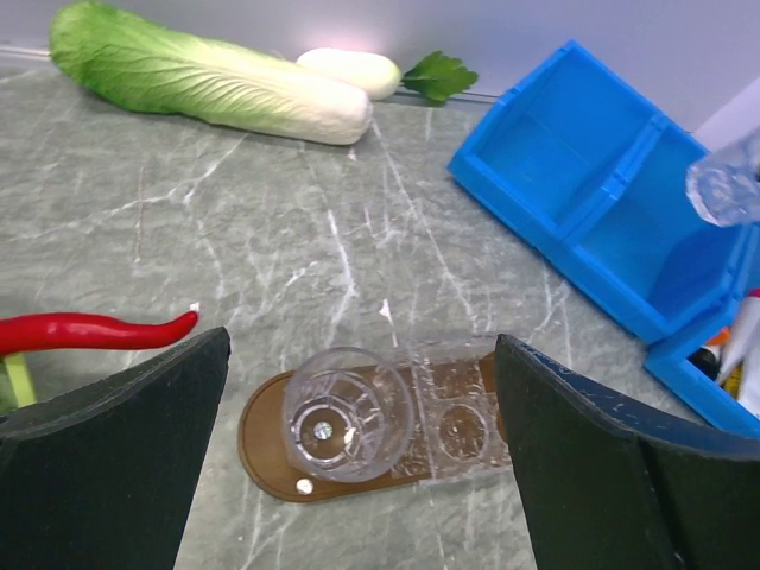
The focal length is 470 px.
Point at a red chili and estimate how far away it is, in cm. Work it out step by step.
Location: (45, 331)
Edges: (98, 315), (99, 348)
Span in the image = √((99 − 98)² + (348 − 315)²) = 33 px
Real span ≈ 1.9 cm
Distance from the camera = focal length × real span ÷ span in the image = 470 × 1.9 ÷ 33 = 27.1 cm
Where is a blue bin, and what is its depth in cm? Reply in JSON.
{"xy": [571, 159], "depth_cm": 65.7}
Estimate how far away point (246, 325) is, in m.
0.413
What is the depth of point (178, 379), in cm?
11.3
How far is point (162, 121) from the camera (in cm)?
48.1
